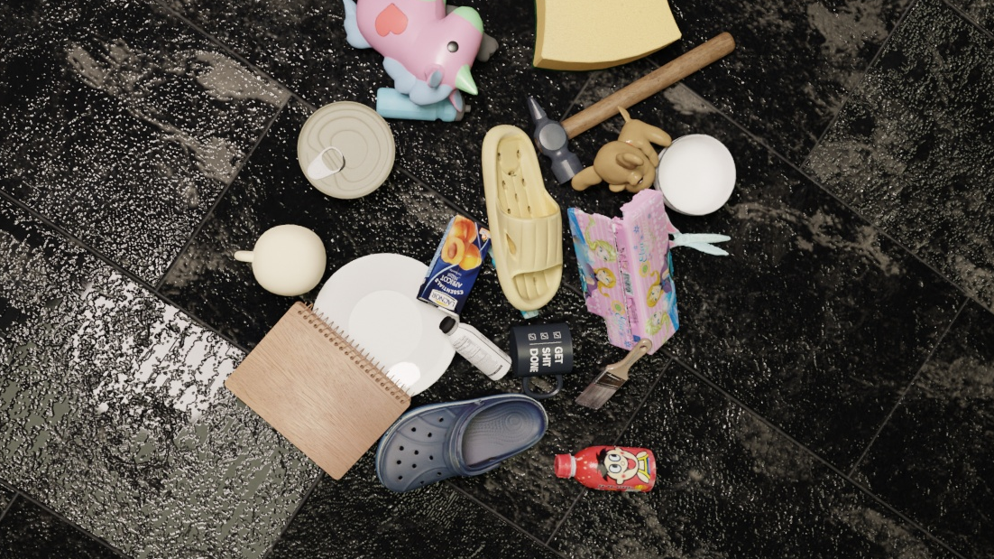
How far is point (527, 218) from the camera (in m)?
1.096
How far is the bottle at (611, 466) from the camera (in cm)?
118.5
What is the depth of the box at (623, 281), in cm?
115.3
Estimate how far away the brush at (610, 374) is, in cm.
116.9
